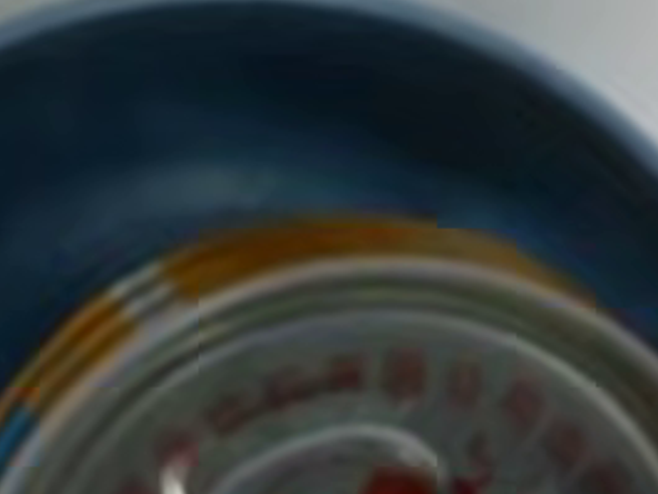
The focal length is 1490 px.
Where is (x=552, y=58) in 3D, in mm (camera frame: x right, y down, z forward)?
(26, -22, 172)

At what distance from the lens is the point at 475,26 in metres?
0.170

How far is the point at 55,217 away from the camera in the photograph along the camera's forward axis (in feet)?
0.532

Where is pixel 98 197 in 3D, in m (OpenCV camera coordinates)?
(-0.025, -0.005, 0.163)

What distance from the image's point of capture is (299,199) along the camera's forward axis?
0.165 metres

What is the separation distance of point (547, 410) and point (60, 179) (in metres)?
0.077

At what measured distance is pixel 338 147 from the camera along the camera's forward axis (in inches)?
6.55

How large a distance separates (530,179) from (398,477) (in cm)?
7.5

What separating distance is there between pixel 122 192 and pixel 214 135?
0.039ft

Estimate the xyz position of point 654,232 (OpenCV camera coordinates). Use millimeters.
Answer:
(37, -2, 171)

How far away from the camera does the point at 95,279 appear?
162 mm

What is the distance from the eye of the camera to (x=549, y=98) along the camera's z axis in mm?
169

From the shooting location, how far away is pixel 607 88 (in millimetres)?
173

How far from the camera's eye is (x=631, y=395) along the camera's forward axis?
10.2 cm

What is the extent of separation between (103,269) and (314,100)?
1.16 inches

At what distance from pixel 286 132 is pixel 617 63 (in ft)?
0.131

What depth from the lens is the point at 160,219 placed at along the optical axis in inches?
6.42
